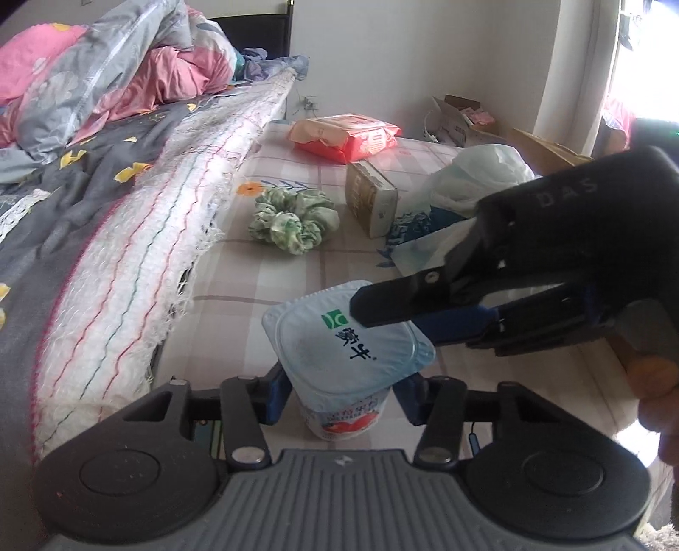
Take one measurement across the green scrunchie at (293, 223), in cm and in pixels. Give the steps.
True size ≈ 7.7 cm
Edge pixels: (253, 218), (338, 224)
Apparent size = sqrt((338 - 253)^2 + (224 - 218)^2) = 85 px
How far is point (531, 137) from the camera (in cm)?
33.4
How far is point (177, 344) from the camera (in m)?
0.19
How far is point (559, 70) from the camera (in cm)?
106.4
